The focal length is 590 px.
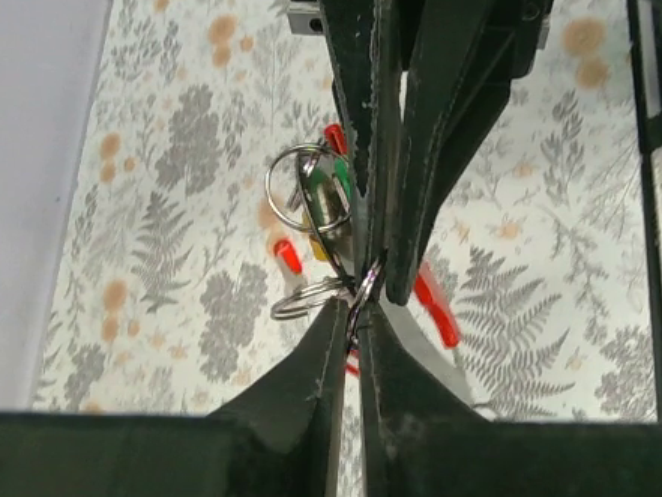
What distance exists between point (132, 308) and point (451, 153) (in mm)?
615

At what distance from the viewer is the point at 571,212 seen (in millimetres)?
488

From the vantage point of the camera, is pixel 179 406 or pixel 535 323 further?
pixel 179 406

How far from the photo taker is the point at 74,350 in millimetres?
737

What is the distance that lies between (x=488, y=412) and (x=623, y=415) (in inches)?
4.09

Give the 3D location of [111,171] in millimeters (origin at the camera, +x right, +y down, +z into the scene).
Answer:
(-292, -102, 790)

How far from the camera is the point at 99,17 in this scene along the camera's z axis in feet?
2.95

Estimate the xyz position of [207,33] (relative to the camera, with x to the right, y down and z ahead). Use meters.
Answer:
(-0.162, -0.283, 0.770)

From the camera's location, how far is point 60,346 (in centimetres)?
75.1

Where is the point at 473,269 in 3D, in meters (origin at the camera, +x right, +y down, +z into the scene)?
(0.128, 0.019, 0.517)

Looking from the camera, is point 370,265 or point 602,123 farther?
point 602,123

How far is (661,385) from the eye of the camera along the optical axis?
1.401ft

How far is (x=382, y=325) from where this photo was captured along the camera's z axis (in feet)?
0.40

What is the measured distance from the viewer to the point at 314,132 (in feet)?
2.10

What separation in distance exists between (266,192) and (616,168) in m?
0.35

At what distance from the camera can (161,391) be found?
2.144 ft

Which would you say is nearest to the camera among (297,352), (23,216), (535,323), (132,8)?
(297,352)

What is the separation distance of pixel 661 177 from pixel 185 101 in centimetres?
56.0

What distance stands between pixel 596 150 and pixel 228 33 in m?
0.48

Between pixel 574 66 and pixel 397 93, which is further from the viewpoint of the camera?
pixel 574 66

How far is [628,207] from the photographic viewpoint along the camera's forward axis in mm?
467

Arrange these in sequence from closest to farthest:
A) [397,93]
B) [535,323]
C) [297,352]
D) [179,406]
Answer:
[297,352], [397,93], [535,323], [179,406]

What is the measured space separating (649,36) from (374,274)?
48.2 centimetres
